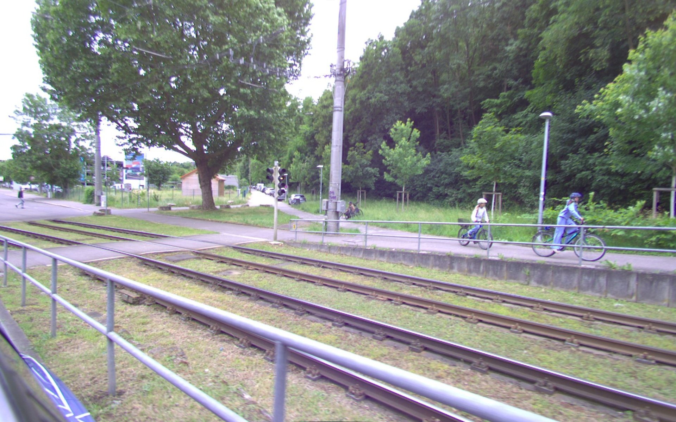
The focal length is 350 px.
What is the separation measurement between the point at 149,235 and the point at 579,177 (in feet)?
73.9

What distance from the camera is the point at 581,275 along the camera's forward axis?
768cm

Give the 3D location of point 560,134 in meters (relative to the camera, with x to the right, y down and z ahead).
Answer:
(12.90, -4.13, 19.89)

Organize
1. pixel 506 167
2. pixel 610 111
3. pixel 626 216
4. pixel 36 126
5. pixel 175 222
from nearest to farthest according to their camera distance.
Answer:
pixel 626 216 → pixel 610 111 → pixel 506 167 → pixel 175 222 → pixel 36 126

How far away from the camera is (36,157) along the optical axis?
45682mm

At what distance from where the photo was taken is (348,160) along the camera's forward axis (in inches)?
2098

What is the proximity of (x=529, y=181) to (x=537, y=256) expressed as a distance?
18.2 meters

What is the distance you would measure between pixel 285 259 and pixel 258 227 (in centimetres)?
872

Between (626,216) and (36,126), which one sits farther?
(36,126)

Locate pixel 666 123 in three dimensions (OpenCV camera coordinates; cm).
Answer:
(996, -250, 1049)

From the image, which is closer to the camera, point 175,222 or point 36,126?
point 175,222

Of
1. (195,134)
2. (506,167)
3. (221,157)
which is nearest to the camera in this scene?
(506,167)

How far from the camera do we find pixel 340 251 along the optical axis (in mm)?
12319

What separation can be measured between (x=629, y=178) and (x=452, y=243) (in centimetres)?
1130

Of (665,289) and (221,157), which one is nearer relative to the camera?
(665,289)

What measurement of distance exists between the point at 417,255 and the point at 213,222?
15.9 meters

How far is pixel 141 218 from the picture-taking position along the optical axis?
24754mm

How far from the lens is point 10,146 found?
45488 mm

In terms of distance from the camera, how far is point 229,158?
31.6 metres

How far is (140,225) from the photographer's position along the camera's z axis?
2024cm

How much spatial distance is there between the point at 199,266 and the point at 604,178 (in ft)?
62.6

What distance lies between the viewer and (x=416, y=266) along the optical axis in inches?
405

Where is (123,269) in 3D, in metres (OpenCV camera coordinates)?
(-5.73, 1.58, 9.61)
